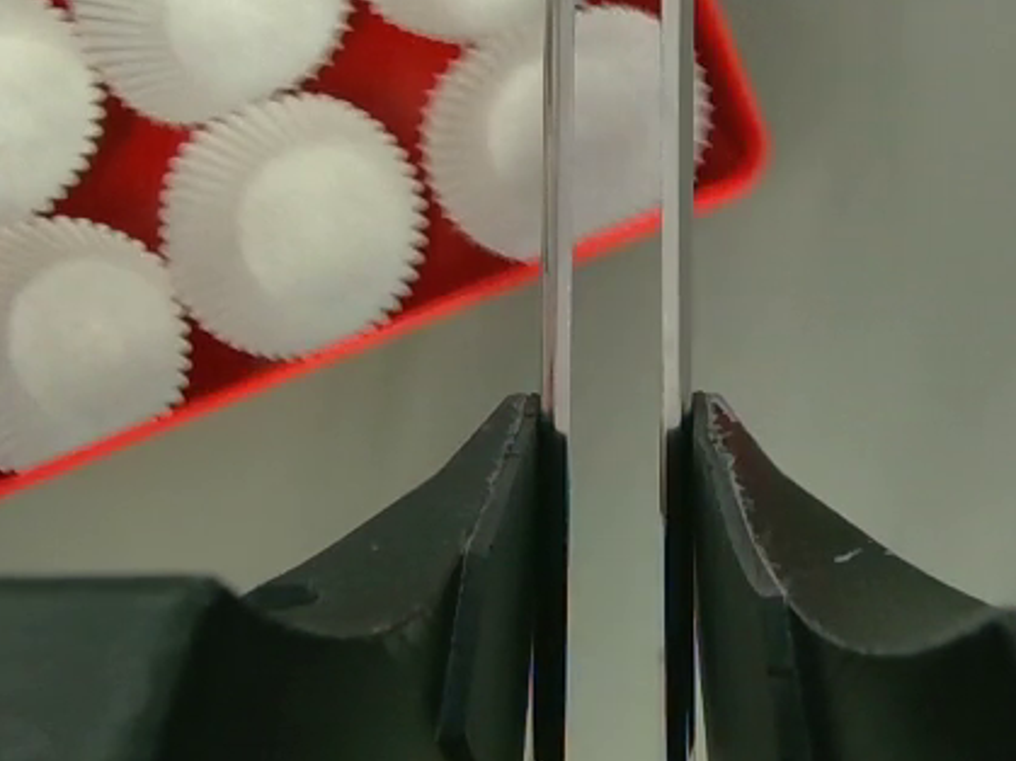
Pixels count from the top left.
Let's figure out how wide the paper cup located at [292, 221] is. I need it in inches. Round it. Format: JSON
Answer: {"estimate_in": 3}
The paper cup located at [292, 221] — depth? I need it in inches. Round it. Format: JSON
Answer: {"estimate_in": 11}
